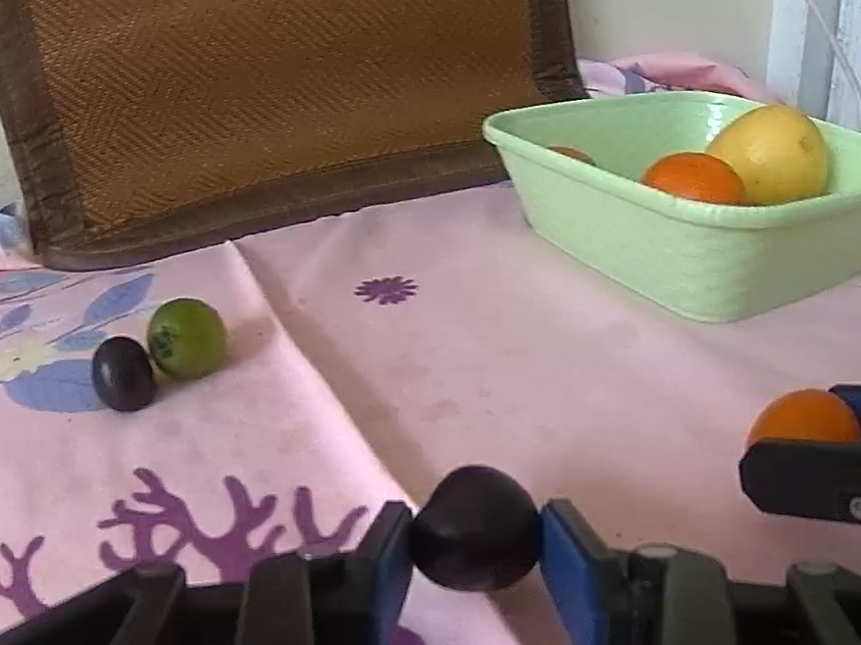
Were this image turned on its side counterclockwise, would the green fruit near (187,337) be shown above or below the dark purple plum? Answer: below
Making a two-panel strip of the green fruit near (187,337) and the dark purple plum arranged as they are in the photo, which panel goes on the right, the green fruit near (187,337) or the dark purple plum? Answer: the dark purple plum
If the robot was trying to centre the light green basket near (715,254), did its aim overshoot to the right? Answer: no
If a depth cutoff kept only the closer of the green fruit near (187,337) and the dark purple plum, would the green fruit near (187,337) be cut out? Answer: yes
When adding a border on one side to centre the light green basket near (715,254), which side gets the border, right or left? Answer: right
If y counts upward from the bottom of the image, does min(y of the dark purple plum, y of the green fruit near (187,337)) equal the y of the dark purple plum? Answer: yes
